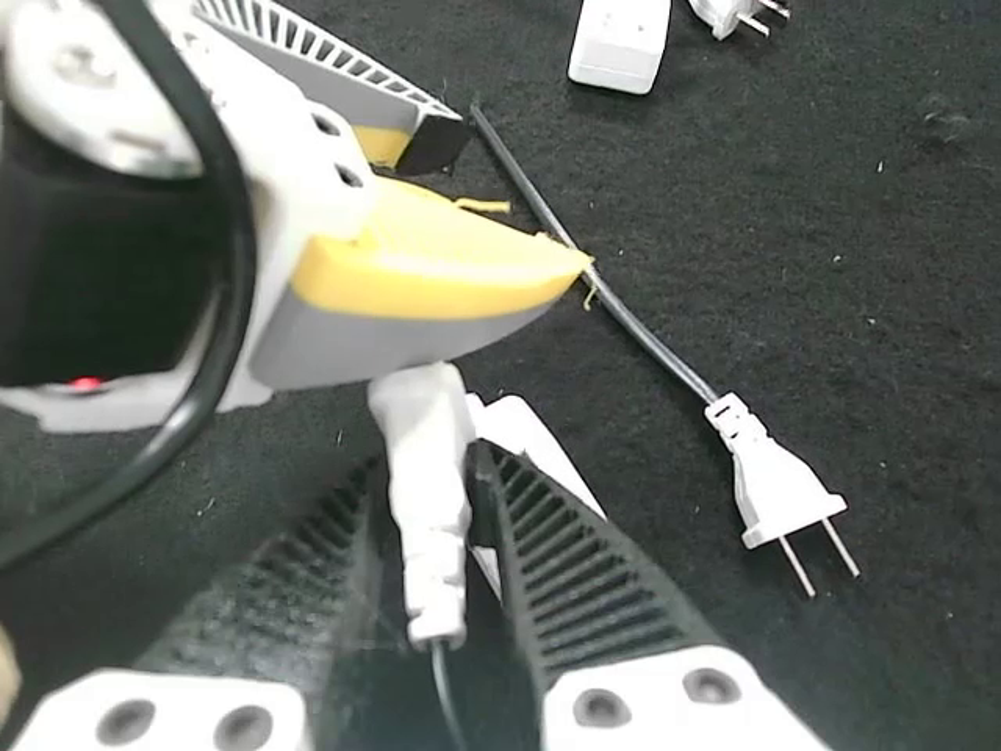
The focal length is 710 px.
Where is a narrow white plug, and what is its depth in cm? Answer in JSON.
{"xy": [620, 39], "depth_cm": 24.2}
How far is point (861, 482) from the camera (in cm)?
18.9
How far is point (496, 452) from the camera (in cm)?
12.4
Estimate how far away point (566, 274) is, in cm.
12.7
